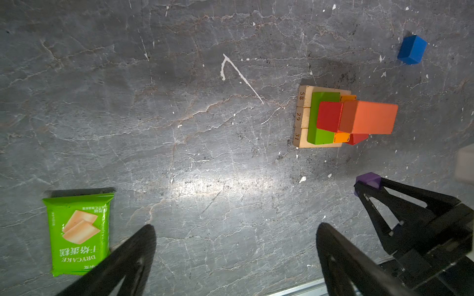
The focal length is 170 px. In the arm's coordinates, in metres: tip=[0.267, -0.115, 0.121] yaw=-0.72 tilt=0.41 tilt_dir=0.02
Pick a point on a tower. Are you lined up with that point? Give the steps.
Tower: at (333, 120)
Spot straight below the gripper: (206, 167)
Offset right in the picture ≈ 0.129 m
Offset up in the picture ≈ 0.053 m
Picture right, in the arm's axes = (cos(yaw), sin(yaw)) = (cos(-0.72), sin(-0.72)) = (0.752, -0.659)
Picture up, in the arm's axes = (-sin(yaw), cos(yaw)) = (0.659, 0.752)
Move = offset right × picture right + offset up × picture up = 0.129 × (0.752, -0.659) + 0.053 × (0.659, 0.752) = (0.132, -0.045) m
Target = tip + move = (0.267, -0.115) + (0.132, -0.045) = (0.399, -0.160) m
Distance to move = √(0.132² + (-0.045)²) = 0.139 m
Lined up (within 0.02 m)? 0.139 ≥ 0.02, so no
